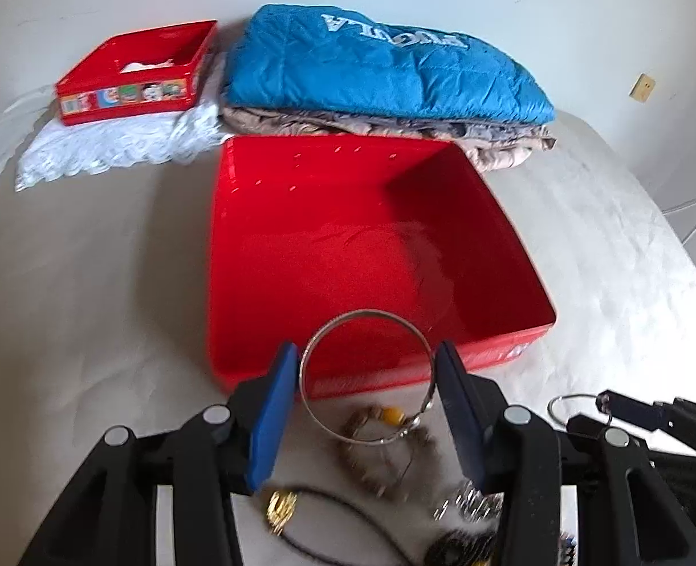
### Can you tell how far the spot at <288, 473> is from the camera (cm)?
About 21.5 cm.

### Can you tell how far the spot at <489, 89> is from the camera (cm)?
About 39.7 cm.

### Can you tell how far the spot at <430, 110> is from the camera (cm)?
About 40.1 cm.

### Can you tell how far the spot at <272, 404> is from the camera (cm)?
About 8.8 cm.

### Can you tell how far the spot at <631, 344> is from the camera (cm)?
About 31.9 cm.

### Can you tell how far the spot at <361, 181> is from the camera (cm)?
About 38.1 cm.

